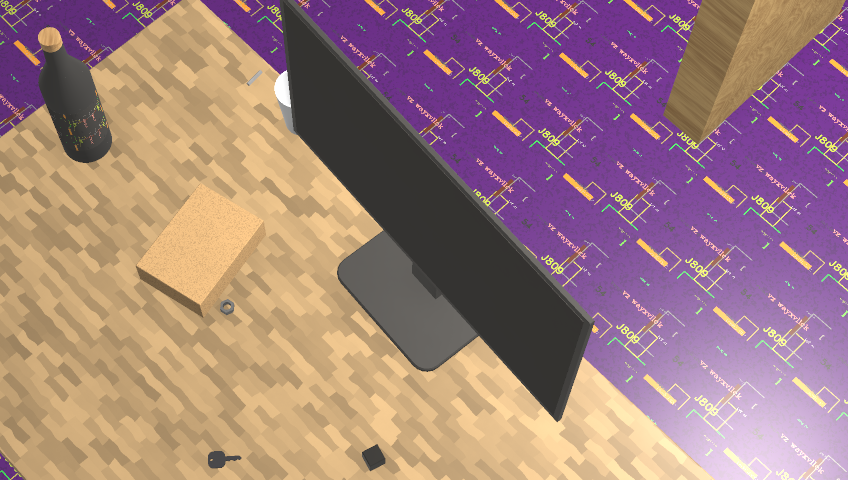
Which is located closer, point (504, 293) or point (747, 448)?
point (504, 293)

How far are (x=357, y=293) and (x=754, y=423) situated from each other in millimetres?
1026

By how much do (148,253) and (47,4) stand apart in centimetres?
124.0

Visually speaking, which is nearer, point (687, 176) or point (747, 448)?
point (747, 448)

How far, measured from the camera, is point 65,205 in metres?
2.311

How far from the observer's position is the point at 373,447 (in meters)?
2.138

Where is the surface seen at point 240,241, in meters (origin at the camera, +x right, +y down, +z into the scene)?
(-0.270, 0.002, 2.238)

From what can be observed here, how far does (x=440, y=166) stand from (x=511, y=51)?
1443 mm

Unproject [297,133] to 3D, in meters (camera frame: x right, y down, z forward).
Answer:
(-0.190, -0.160, 2.275)

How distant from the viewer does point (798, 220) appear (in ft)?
10.170

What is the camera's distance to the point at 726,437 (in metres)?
2.902

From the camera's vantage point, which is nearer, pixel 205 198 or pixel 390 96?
pixel 205 198

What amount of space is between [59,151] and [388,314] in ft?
1.899

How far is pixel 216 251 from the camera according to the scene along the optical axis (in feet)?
7.316

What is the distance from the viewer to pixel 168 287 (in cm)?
221.2

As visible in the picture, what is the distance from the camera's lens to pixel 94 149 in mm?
2314

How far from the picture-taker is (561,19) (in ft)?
10.791
